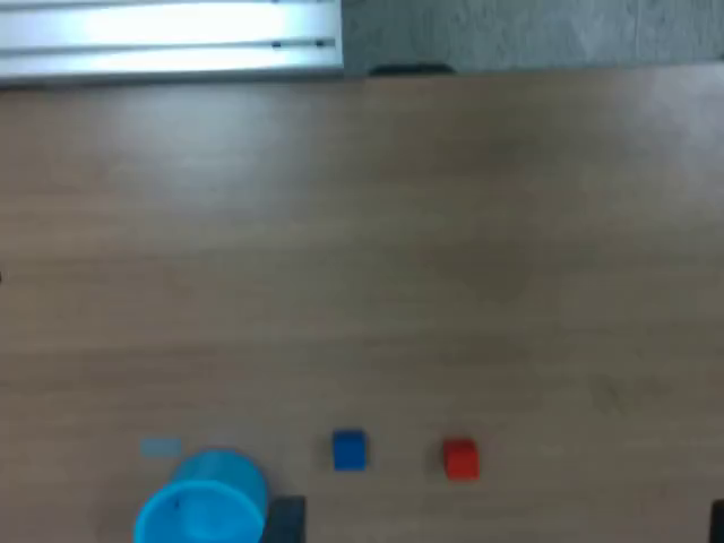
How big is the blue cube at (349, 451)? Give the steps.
Actual size: about 3.3 cm
Edges: (348, 430), (350, 469)
Size in the image = sqrt((350 - 348)^2 + (469 - 430)^2) = 39 px
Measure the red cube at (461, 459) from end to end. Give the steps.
Actual size: about 3.4 cm
Edges: (461, 439), (461, 481)
Size in the image = 481 - 439 = 42 px
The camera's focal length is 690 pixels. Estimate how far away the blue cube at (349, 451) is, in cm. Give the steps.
Distance = focal length * actual size / size in the image = 690 * 3.3 / 39 = 58.4 cm
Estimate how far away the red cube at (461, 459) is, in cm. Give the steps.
Distance = focal length * actual size / size in the image = 690 * 3.4 / 42 = 55.9 cm
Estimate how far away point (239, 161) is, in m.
0.54
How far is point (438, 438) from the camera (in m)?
0.59
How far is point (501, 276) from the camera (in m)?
0.56
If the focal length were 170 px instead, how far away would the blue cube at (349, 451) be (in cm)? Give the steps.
Distance = focal length * actual size / size in the image = 170 * 3.3 / 39 = 14.4 cm
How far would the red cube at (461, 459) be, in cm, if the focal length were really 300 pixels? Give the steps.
Distance = focal length * actual size / size in the image = 300 * 3.4 / 42 = 24.3 cm
